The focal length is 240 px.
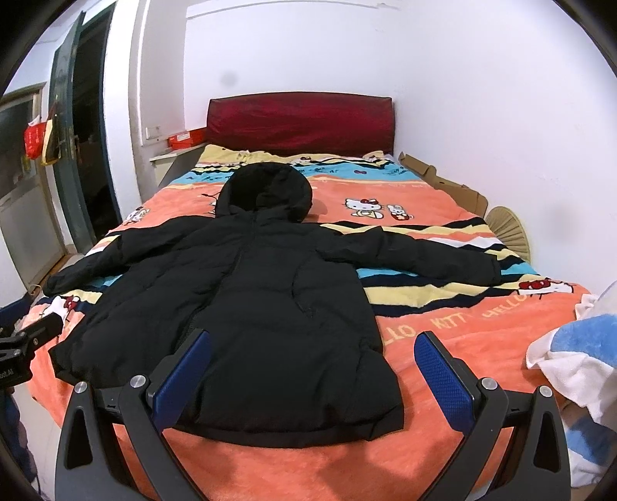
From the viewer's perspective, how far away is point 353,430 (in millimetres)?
184

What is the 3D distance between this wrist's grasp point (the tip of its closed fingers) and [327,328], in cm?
16.5

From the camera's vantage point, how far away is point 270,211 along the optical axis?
2.161ft

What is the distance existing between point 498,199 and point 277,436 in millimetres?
952

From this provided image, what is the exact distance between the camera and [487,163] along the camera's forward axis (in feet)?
2.275

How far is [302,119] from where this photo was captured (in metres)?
1.536

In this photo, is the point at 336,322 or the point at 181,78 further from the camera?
the point at 181,78

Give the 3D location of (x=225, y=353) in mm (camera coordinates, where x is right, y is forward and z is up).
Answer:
(-98, 236, -100)

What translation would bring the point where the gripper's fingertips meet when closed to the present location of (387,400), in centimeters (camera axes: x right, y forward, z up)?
(6.7, 5.9, -9.3)

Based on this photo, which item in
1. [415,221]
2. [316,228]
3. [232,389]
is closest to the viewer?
[232,389]

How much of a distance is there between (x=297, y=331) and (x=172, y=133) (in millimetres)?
1976

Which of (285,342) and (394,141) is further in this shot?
(394,141)

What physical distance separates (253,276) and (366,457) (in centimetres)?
33.9

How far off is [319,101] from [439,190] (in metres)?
1.150

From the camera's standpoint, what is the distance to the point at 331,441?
183mm

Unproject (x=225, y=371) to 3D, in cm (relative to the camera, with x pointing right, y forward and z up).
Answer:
(-9.2, 21.5, -11.2)

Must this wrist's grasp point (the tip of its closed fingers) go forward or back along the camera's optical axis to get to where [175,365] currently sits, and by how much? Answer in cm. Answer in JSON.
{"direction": "back", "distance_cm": 5.6}

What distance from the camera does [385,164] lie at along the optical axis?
4.577ft

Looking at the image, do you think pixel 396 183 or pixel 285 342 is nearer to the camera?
pixel 285 342

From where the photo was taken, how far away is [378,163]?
143.3 cm

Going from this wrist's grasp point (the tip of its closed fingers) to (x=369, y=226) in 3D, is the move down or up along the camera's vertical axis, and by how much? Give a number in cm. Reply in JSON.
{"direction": "up", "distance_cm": 14.3}

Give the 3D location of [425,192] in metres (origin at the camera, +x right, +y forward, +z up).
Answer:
(0.521, 0.996, 0.328)

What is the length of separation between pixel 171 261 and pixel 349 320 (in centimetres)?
40.4

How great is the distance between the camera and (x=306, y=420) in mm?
186

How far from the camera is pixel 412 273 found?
47.0 cm

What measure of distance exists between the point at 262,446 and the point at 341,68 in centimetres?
211.5

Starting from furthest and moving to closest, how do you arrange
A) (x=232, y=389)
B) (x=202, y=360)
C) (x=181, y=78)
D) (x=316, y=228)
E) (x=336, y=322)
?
(x=181, y=78)
(x=316, y=228)
(x=336, y=322)
(x=232, y=389)
(x=202, y=360)
